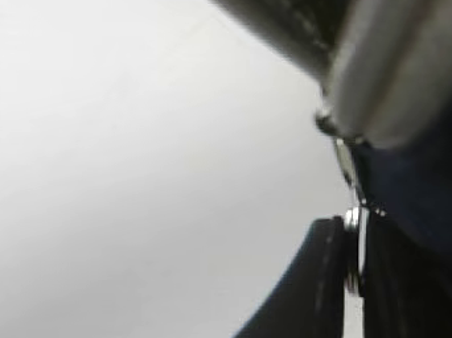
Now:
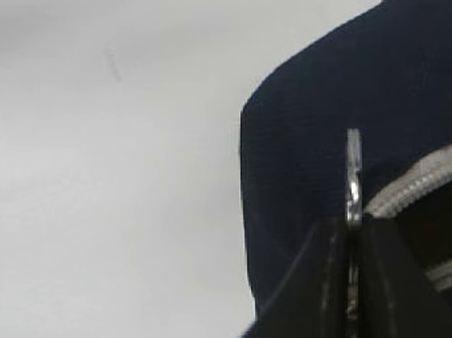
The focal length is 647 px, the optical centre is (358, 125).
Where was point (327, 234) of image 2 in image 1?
on the gripper
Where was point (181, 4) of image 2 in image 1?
out of view
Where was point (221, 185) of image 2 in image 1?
out of view
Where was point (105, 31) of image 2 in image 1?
out of view
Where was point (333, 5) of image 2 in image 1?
out of view
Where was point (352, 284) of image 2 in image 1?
on the gripper
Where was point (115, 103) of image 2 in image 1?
out of view
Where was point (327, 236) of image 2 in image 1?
on the gripper
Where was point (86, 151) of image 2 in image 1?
out of view
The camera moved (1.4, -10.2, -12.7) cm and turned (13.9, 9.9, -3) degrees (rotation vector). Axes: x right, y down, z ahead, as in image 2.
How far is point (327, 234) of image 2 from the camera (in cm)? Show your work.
In image 1: it moves with the camera, so can't triangulate
Depth: about 10.7 cm
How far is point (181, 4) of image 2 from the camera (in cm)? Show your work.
In image 1: out of view, so can't triangulate
Depth: about 52.2 cm
